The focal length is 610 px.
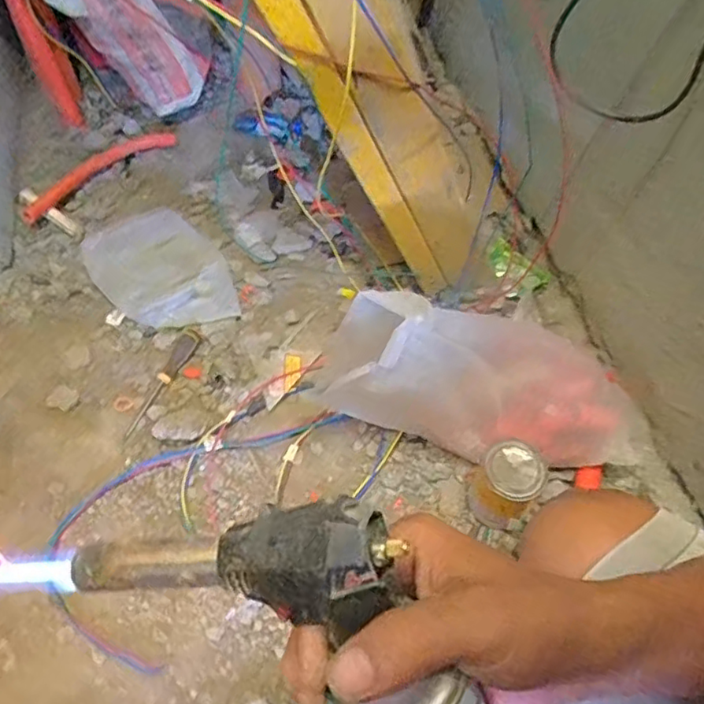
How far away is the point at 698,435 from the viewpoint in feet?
2.42

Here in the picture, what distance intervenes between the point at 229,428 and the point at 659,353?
0.60 metres

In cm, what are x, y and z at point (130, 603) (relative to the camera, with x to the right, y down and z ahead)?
(-27.9, 31.7, 76.6)

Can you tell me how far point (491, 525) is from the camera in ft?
2.65

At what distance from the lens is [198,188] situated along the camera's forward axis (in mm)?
1232

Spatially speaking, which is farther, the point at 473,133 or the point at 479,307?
the point at 473,133

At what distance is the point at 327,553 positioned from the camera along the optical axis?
0.23 m

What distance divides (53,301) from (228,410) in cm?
42.0

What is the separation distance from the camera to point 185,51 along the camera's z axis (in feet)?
4.16

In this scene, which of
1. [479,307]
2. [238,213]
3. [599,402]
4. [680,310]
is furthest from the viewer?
[238,213]

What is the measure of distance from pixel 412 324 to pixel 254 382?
0.34 m

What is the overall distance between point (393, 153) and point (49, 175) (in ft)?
2.96

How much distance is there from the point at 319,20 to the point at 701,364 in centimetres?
59.4

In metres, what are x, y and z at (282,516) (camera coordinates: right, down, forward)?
(-0.028, 0.066, 0.244)

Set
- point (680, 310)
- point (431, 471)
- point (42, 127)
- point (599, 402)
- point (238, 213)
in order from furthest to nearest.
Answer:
1. point (42, 127)
2. point (238, 213)
3. point (431, 471)
4. point (599, 402)
5. point (680, 310)

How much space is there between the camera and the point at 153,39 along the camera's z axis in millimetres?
1226

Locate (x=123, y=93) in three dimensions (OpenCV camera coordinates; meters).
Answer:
(-0.520, -0.588, 1.382)

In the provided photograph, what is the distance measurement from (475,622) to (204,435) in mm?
718

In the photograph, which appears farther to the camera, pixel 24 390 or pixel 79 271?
pixel 79 271

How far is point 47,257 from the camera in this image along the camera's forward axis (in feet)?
3.79

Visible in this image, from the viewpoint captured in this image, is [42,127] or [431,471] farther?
[42,127]

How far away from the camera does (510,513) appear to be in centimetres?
75.4

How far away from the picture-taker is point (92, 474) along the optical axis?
89.0cm
